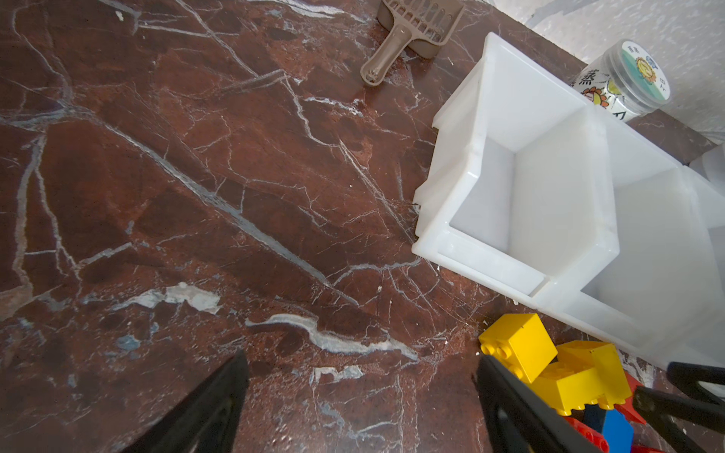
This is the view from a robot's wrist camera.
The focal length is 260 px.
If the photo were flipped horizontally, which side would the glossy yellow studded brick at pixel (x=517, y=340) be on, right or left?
Left
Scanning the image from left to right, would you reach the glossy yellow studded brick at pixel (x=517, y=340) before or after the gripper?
After
